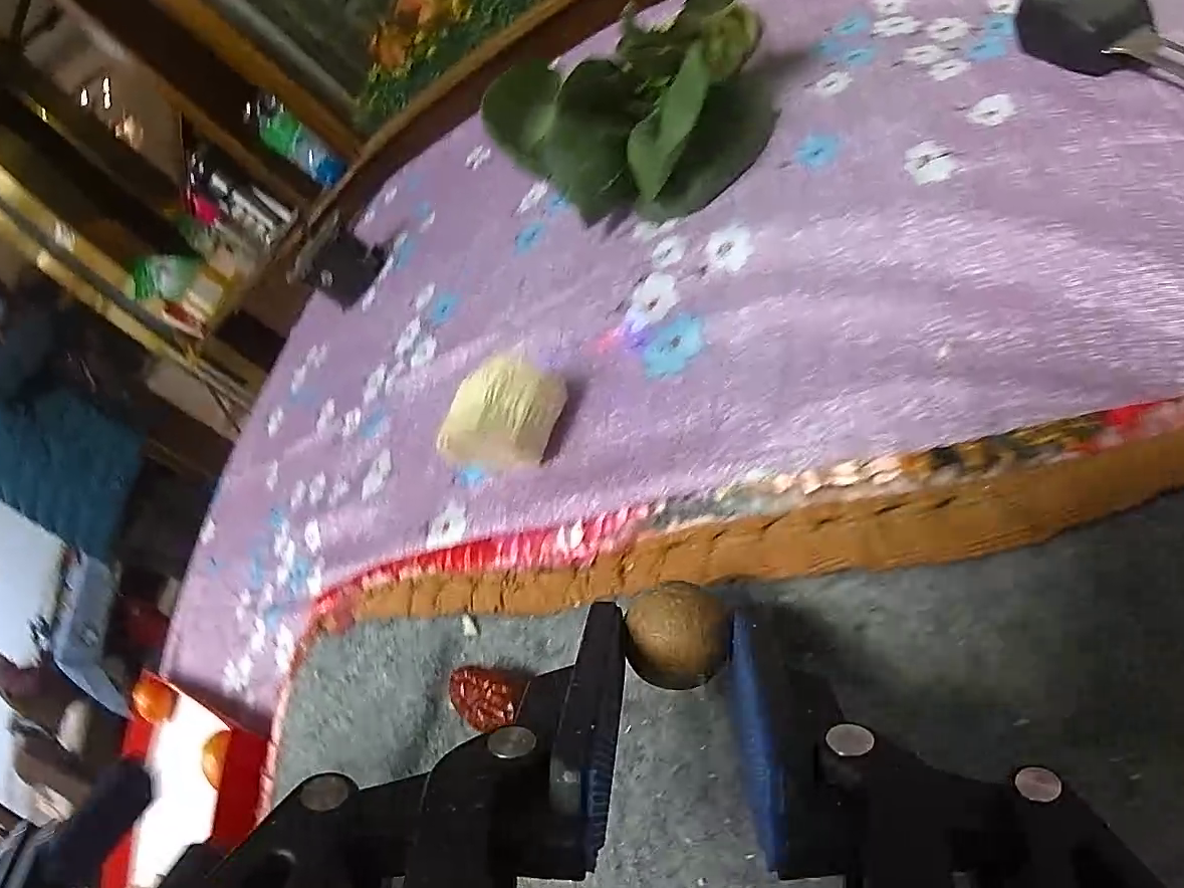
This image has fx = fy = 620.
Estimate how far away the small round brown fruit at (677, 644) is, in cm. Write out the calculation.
Actual size ≈ 2.1 cm
Edge pixels: (677, 583), (677, 689)
Size in the image = 689 − 583 = 106 px
Depth = focal length × actual size ÷ size in the image = 620 × 2.1 ÷ 106 = 12.3 cm
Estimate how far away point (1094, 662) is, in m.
0.092
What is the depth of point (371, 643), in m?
0.209
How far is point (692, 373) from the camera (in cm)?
19.2
